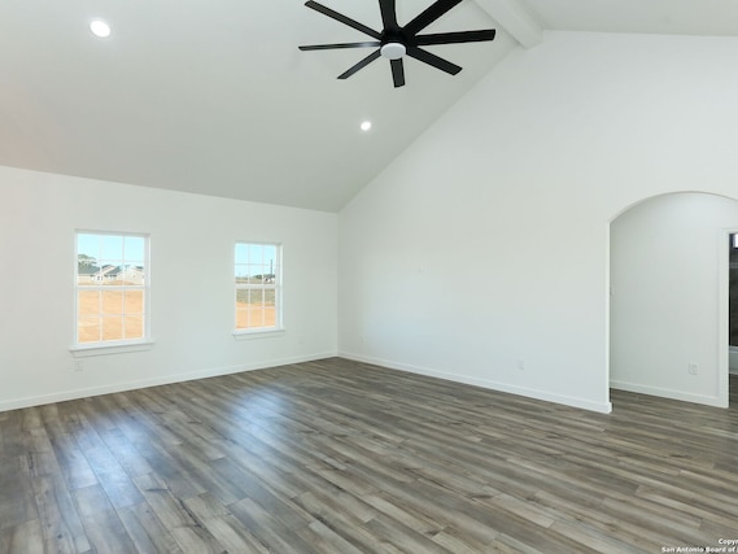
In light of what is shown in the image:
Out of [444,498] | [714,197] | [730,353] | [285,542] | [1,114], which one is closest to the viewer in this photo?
[285,542]

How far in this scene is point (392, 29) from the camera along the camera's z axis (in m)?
3.07

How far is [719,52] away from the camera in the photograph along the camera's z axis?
389 cm

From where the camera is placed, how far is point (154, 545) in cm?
219

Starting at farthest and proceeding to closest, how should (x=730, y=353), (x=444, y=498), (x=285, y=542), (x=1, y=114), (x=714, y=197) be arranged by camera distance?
(x=730, y=353) > (x=714, y=197) > (x=1, y=114) > (x=444, y=498) > (x=285, y=542)

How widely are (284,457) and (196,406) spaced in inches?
70.9

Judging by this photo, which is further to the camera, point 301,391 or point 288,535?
point 301,391

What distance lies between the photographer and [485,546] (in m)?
2.23

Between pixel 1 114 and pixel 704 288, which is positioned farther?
pixel 704 288

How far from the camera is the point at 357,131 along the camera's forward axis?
5880mm

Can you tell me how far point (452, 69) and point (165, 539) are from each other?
396cm

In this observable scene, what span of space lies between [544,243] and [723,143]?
1822 mm

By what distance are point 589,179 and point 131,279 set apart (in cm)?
582

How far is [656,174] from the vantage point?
4.26 m

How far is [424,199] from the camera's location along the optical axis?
6338 millimetres

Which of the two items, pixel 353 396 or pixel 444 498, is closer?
pixel 444 498

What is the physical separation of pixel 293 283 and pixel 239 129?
287 centimetres

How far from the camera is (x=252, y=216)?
6.61 meters

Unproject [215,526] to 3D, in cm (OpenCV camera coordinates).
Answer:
(-88, 144, 237)

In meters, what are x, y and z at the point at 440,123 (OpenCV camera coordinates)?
(1.04, -2.25, 6.12)

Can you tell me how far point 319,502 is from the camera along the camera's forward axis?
264 cm

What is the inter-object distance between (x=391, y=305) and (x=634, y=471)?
4.13 meters

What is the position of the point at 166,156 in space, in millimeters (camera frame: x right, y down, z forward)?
(-2509, -1494, 5078)
